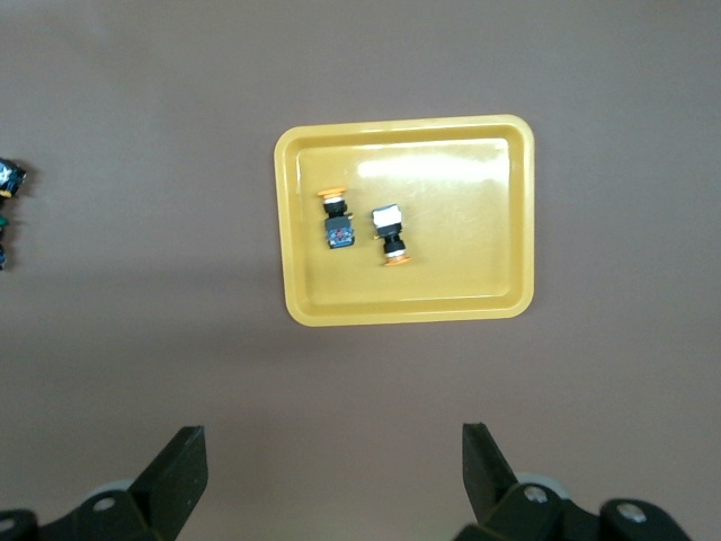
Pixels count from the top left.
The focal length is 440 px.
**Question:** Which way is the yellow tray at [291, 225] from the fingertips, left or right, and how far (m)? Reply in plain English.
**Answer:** Measured sideways from the fingers, the position of the yellow tray at [291, 225] is 0.081 m to the left.

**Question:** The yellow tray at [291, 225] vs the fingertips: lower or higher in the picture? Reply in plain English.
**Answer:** The yellow tray at [291, 225] is higher in the picture.

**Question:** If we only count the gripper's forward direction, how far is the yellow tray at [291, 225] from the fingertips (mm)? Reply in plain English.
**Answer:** The remaining forward travel before the fingers are even with the yellow tray at [291, 225] is 433 mm.

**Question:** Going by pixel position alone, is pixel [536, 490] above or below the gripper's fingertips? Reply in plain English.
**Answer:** In the picture, pixel [536, 490] is below the gripper's fingertips.

